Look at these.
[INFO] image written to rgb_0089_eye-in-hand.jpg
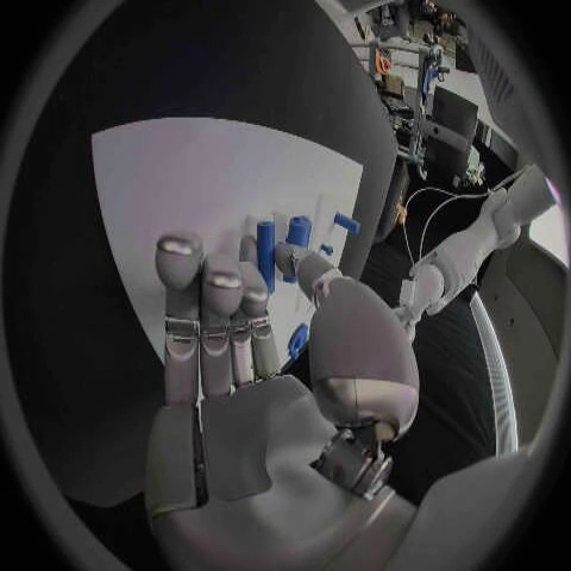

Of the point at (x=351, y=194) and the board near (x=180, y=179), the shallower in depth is the board near (x=180, y=179).
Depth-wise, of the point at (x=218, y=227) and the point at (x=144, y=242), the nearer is the point at (x=144, y=242).
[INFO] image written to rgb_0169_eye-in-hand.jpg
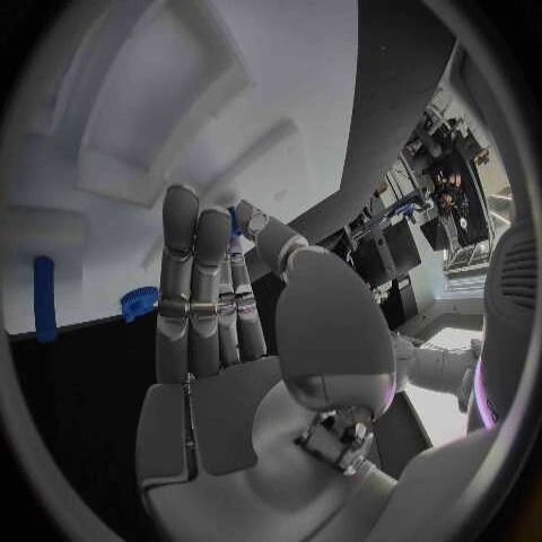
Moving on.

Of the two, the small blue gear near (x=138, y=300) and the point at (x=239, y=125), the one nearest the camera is the point at (x=239, y=125).
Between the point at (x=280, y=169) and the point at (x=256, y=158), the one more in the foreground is the point at (x=256, y=158).
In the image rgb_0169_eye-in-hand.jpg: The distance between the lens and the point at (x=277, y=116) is 7.2 cm.
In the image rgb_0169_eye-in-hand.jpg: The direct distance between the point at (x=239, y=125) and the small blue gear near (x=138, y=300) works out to 22.1 cm.
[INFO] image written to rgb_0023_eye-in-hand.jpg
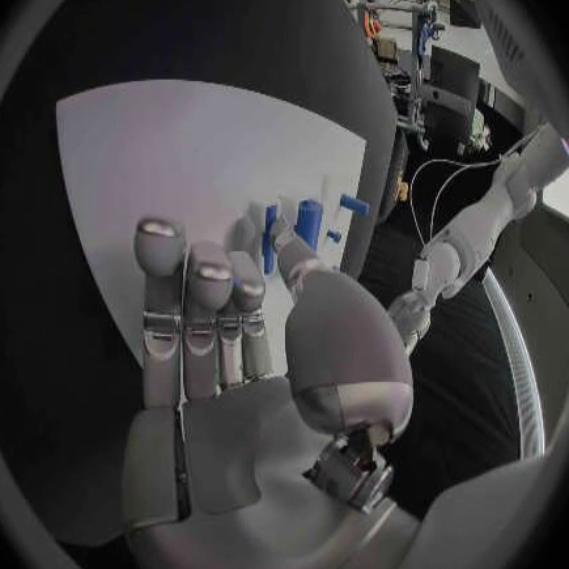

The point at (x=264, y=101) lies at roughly 10.0 cm from the camera.
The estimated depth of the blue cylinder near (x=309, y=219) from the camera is 15.1 cm.
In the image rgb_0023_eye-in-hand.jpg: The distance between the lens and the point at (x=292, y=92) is 11.5 cm.
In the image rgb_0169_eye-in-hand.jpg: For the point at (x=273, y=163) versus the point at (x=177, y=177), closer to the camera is the point at (x=177, y=177).
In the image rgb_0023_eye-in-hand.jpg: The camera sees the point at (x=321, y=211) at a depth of 15.5 cm.
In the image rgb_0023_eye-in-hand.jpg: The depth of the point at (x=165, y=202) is 7.9 cm.
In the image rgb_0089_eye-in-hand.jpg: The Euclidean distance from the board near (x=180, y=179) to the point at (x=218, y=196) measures 3.2 cm.
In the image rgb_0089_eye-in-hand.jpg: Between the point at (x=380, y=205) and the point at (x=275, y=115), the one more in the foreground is the point at (x=275, y=115).
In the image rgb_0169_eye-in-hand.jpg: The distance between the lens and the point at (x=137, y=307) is 17.2 cm.
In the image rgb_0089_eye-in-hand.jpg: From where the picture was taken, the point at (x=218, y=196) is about 11.3 cm away.
